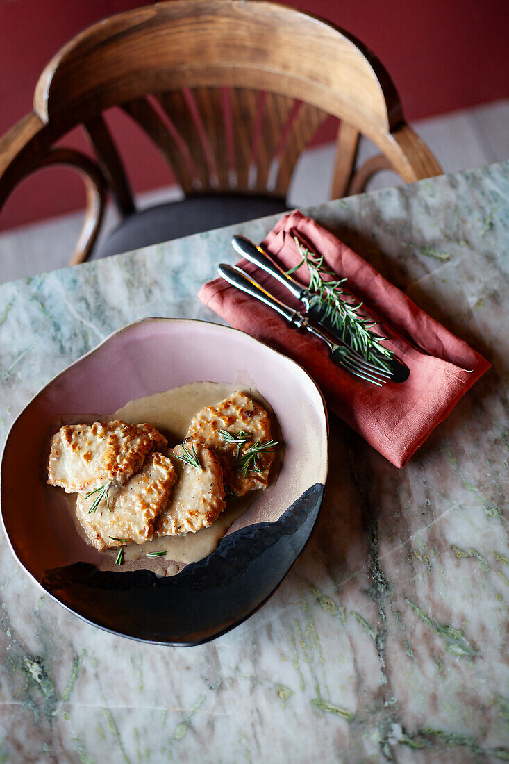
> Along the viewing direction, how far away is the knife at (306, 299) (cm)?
70.1 centimeters from the camera.
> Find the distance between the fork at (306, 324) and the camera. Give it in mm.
Maybe 693 millimeters.
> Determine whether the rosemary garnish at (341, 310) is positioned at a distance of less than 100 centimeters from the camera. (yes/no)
Yes
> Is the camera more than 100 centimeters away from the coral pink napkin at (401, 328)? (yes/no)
No
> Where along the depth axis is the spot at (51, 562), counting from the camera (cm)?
Estimated at 61.4 centimeters.
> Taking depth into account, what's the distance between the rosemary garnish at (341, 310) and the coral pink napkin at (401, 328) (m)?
approx 0.062 meters
